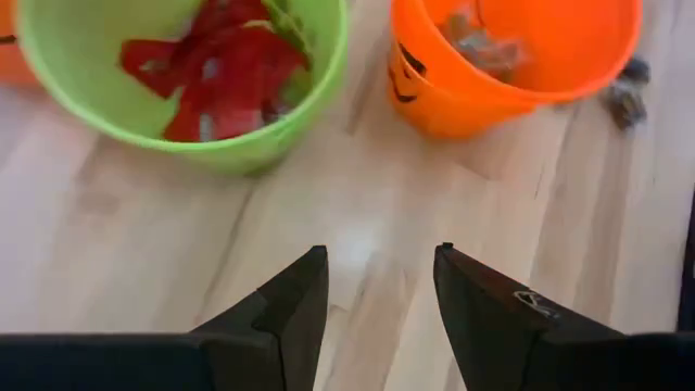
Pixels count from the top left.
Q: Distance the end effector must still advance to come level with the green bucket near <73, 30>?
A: 3.8 inches
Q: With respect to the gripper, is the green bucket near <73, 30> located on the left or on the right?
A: left
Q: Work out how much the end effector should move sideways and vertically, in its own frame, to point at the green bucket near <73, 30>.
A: 5.9 inches left / 3.0 inches up
